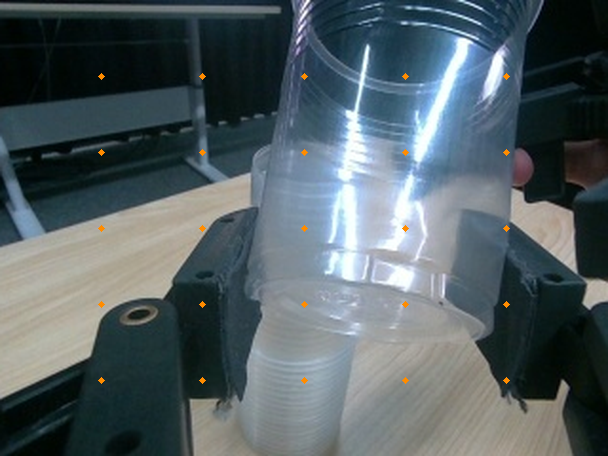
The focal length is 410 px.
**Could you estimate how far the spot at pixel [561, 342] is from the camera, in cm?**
Around 7.3 centimeters

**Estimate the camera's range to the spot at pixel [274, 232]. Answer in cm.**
Around 8.0 centimeters

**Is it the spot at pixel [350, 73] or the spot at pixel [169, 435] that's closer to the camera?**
The spot at pixel [169, 435]

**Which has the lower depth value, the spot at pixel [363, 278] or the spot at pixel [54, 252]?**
The spot at pixel [363, 278]

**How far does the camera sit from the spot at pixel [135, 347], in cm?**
Around 6.3 centimeters

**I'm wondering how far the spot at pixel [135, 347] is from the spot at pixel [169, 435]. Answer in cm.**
Around 1.9 centimeters

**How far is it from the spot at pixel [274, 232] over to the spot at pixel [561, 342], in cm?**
Around 5.7 centimeters

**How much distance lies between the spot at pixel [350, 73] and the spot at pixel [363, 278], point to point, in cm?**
Around 3.9 centimeters

